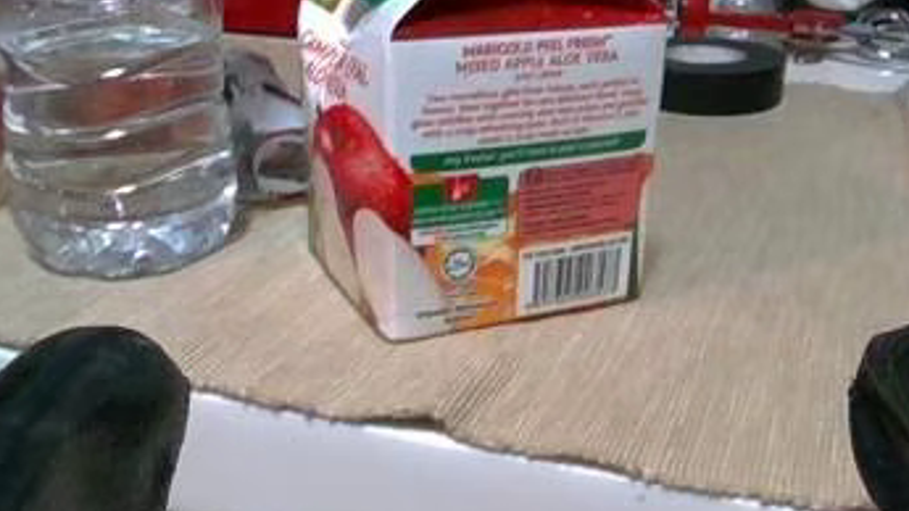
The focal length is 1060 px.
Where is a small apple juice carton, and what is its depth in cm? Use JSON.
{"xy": [472, 96], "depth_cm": 22.7}
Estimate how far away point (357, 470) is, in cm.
22.3
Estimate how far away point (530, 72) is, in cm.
22.9
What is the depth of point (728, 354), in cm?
24.2
